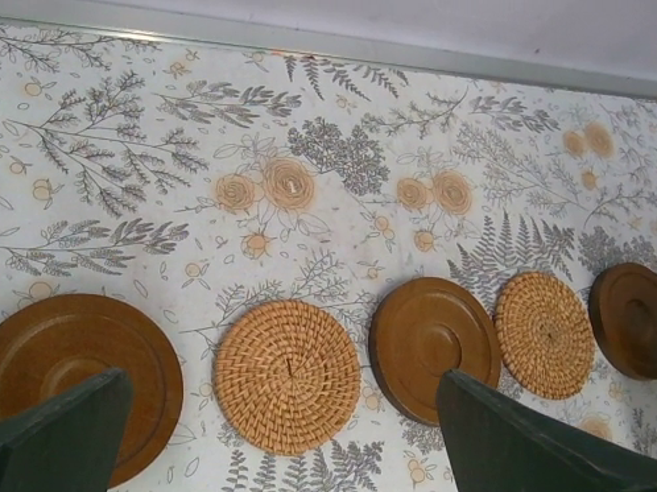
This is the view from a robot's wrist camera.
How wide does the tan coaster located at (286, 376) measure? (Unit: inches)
3.8 inches
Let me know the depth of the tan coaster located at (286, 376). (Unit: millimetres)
327 millimetres
